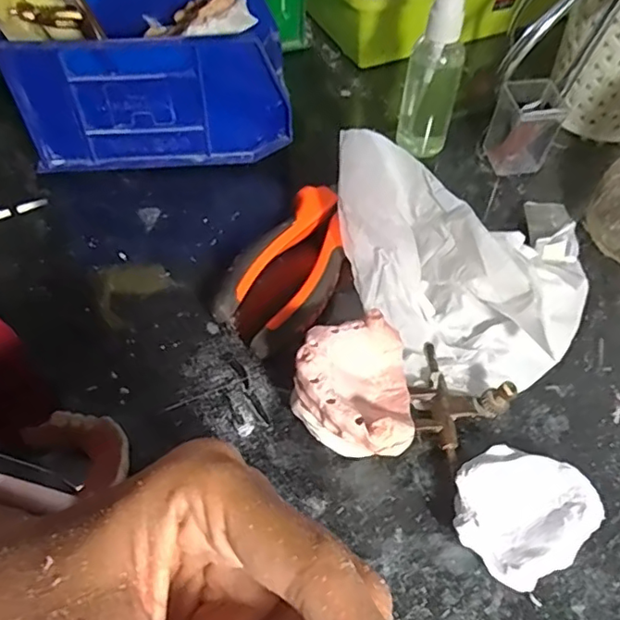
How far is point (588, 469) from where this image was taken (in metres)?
0.285

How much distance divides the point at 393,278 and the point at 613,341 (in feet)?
0.426

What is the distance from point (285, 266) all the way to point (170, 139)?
0.122 metres

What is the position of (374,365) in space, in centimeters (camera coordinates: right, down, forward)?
(3.1, 2.8, 28.1)

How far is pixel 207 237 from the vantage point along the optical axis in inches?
14.70

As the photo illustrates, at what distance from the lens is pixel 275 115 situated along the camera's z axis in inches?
15.42

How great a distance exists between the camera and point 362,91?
483 mm

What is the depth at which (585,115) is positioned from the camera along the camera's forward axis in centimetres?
43.1

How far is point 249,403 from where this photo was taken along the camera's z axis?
0.990 feet

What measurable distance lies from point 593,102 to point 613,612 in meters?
0.334

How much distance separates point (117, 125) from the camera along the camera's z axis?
0.384 metres

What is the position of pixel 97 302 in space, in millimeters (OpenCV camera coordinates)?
(-121, -3, 333)

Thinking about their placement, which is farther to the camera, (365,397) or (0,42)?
(0,42)

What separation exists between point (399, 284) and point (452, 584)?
0.153 meters

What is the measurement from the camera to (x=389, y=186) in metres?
0.324

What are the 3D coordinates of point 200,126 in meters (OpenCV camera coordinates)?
(-0.072, -0.118, 0.393)

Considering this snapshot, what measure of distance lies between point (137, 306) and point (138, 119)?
0.128m

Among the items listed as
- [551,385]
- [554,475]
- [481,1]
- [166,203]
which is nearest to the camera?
[554,475]

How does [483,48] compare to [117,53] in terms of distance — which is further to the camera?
[483,48]

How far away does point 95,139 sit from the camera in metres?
0.391

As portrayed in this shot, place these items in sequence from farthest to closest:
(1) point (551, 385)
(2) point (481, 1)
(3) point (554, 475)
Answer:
(2) point (481, 1), (1) point (551, 385), (3) point (554, 475)

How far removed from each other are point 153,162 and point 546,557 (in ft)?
1.098

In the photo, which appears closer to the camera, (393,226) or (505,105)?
(393,226)
